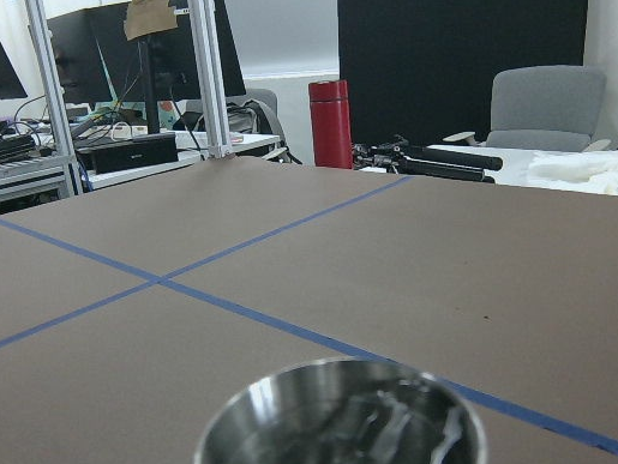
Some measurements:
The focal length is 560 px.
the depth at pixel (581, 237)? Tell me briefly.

Somewhere near 19.0 inches.

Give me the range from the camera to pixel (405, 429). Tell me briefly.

Somewhere near 4.2 inches.

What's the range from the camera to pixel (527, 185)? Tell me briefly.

Depth: 41.0 inches.

